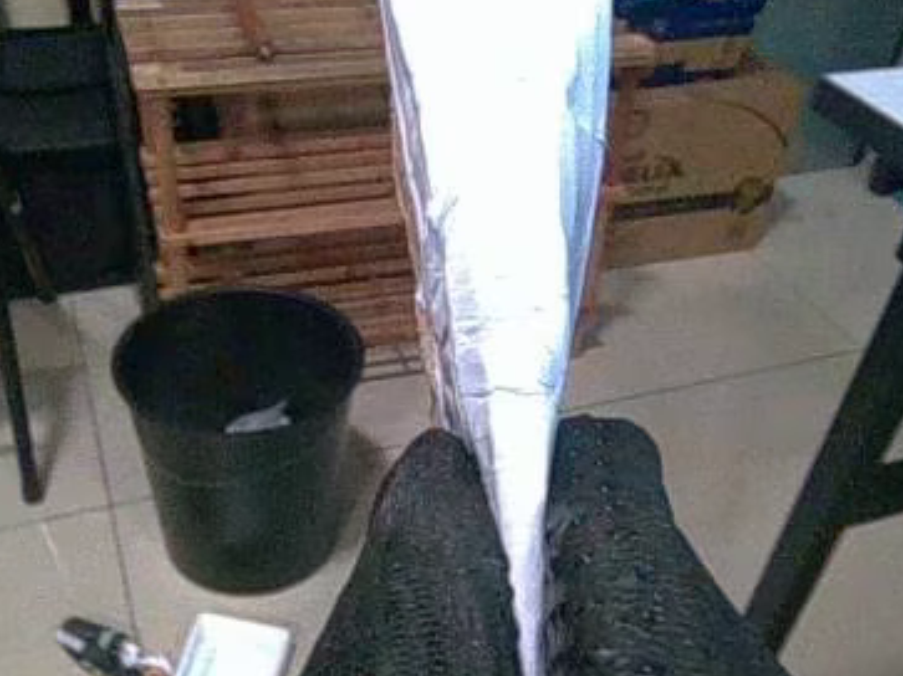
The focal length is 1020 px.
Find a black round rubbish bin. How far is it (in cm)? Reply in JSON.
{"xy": [279, 480], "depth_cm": 98.0}
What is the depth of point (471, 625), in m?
0.068
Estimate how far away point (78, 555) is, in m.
1.108
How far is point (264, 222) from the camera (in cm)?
116.8
